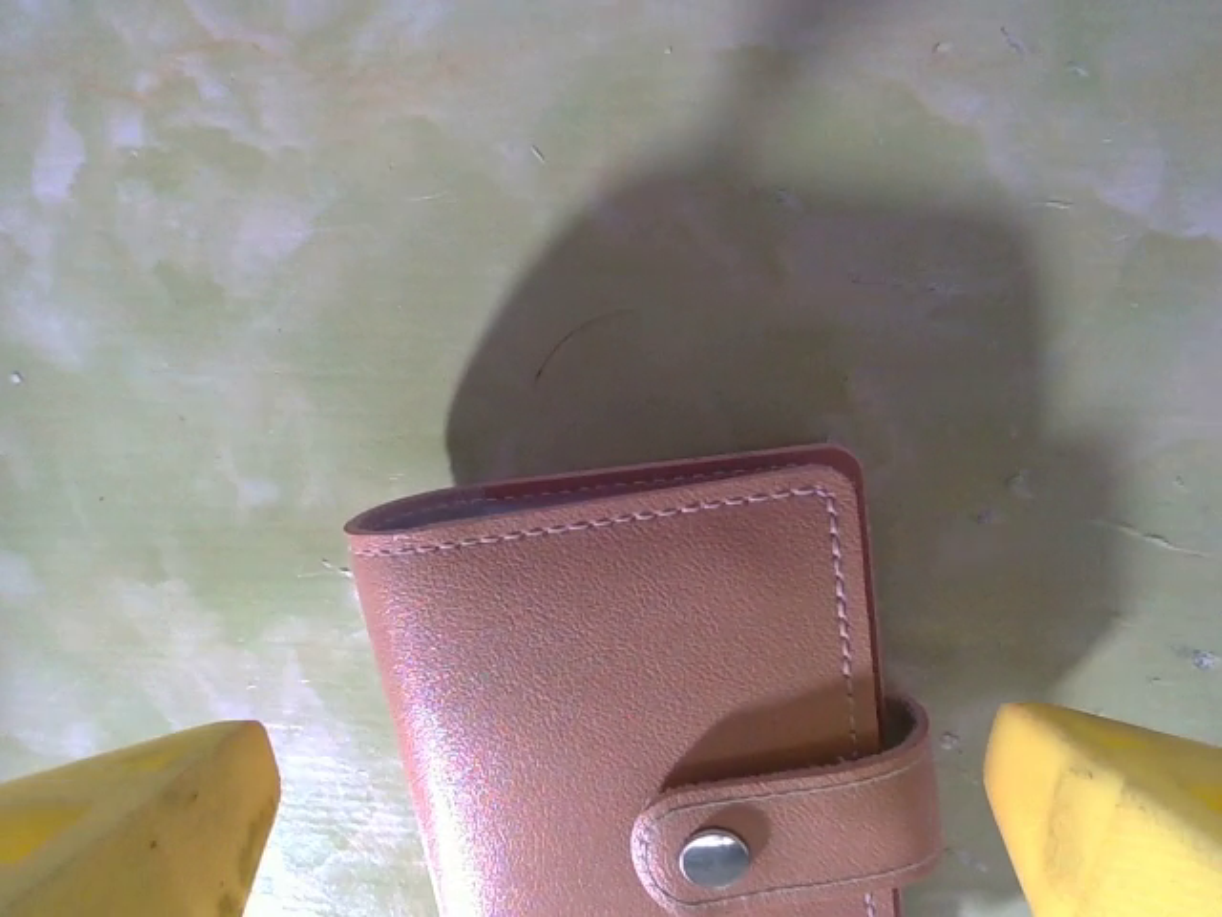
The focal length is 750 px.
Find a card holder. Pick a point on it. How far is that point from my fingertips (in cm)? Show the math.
Where the fingertips would meet: pixel (630, 751), depth ≈ 9.3 cm
Card holder: pixel (611, 650), depth ≈ 9.8 cm
Ahead = object depth - fingertip depth = 9.8 - 9.3 = 0.5 cm
Right of the fingertips ≈ -0.2 cm
Down from the fingertips ≈ -1.1 cm
Straight-line distance = √(ahead² + right² + down²) = √(0.5² + (-0.2)² + (-1.1)²) = 1.2 cm
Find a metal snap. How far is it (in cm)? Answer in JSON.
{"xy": [716, 858], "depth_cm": 9.9}
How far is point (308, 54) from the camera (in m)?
0.111
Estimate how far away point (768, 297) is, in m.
0.109
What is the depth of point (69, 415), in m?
0.132
